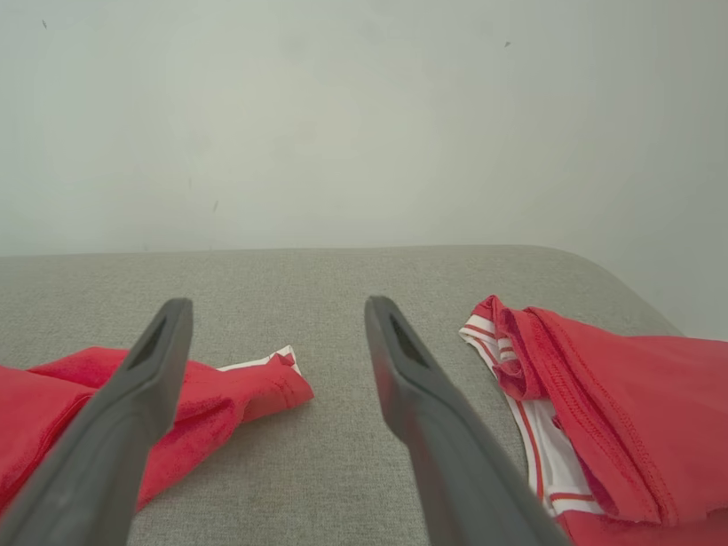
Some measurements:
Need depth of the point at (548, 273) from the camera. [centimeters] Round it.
Roughly 47 cm.
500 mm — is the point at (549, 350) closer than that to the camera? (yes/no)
Yes.
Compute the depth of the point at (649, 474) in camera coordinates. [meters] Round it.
Roughly 0.22 m.
